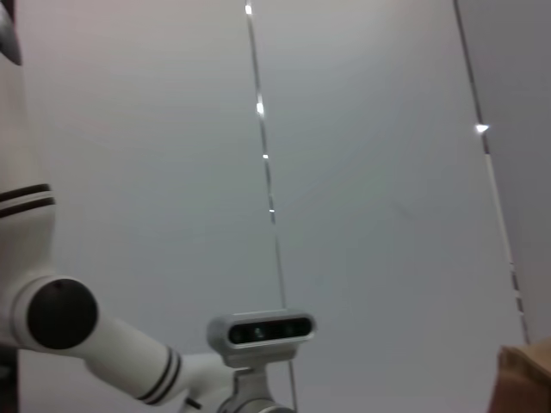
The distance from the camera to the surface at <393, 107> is 98cm.
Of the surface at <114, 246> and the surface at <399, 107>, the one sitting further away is the surface at <399, 107>.
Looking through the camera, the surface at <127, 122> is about 91cm away.
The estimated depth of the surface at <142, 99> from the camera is 92cm.
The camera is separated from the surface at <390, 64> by 100cm.
